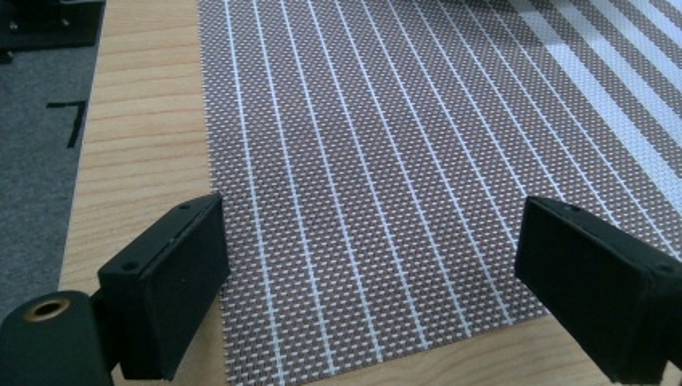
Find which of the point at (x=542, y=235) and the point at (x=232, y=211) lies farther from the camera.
The point at (x=232, y=211) is farther.
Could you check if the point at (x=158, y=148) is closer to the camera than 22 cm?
yes
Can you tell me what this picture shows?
A brown woven placemat with pale stripes lies on a light wooden table, with two black gripper fingers in the foreground and a grey floor at the left.
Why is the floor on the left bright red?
It isn't red; it's grey.
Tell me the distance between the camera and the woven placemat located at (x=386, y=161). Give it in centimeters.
It's roughly 12.1 cm from the lens.
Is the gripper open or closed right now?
The gripper is open, with its two fingers spread apart.
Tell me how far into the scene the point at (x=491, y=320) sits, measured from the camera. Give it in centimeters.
About 9.7 cm.
